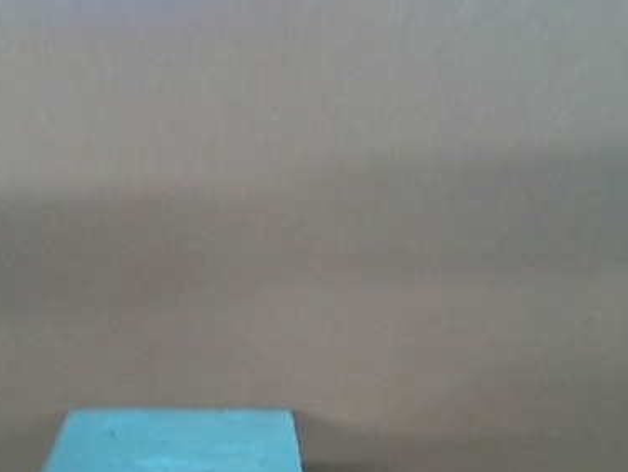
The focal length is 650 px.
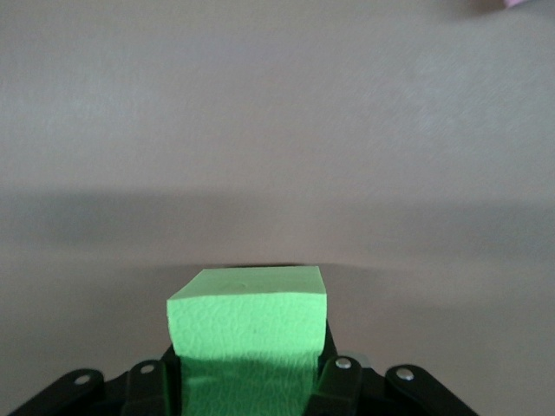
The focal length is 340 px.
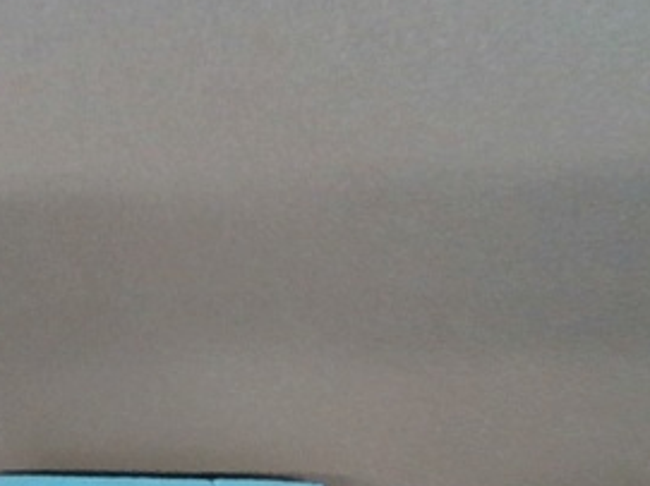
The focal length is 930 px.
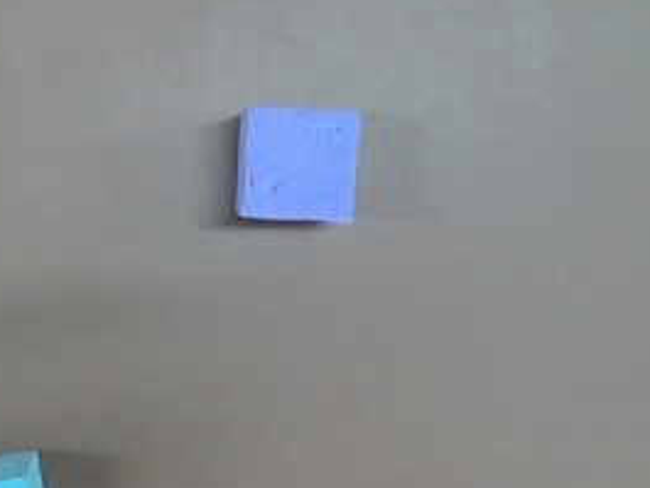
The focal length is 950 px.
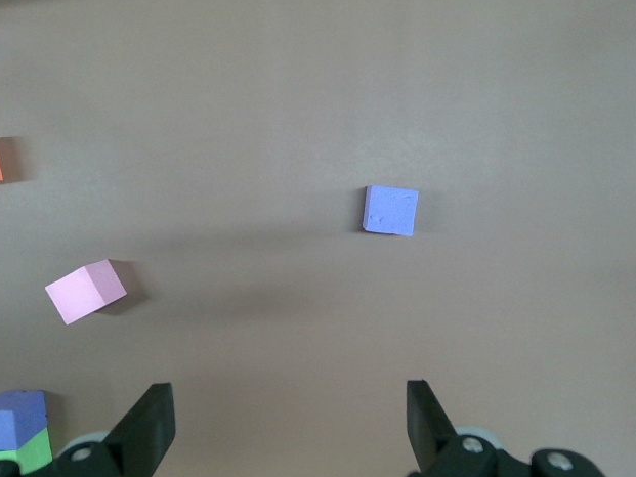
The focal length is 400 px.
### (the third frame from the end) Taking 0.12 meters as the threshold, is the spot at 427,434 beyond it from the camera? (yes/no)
Yes.

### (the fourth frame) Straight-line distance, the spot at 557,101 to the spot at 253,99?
I'd say 0.179 meters.

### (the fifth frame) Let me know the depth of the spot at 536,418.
I'd estimate 0.592 meters.

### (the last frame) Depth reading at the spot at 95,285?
Roughly 0.525 meters from the viewpoint.

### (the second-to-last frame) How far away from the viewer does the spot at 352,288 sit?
0.583 meters from the camera.

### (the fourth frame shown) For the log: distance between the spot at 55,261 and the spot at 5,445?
About 0.119 meters, straight-line.

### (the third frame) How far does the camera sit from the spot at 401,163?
Roughly 0.156 meters from the viewpoint.

